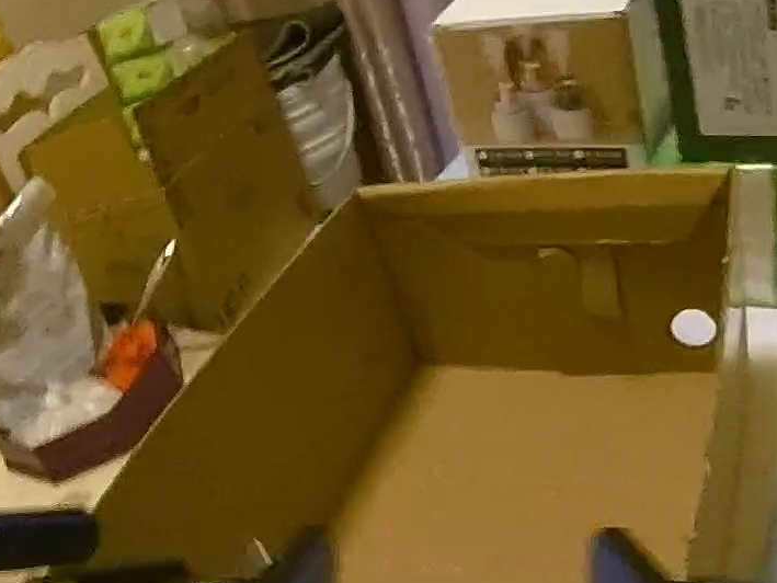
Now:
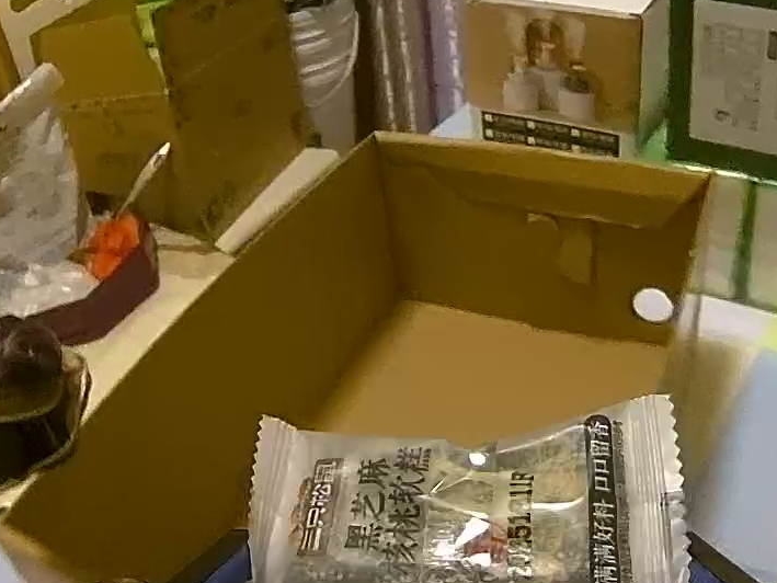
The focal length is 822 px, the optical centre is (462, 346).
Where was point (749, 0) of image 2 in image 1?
out of view
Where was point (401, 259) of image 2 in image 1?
[412, 322]
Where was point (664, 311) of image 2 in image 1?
[707, 332]
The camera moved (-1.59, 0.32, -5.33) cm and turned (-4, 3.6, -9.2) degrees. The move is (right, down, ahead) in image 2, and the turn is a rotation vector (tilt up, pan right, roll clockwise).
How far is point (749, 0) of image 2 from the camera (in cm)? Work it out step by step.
Same point in image 1: out of view, so can't triangulate
Depth by eye ≈ 41.7 cm
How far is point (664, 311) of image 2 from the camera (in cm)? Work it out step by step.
Same point in image 1: (707, 332)
Lens distortion: too large to triangulate
Depth by eye ≈ 49.1 cm
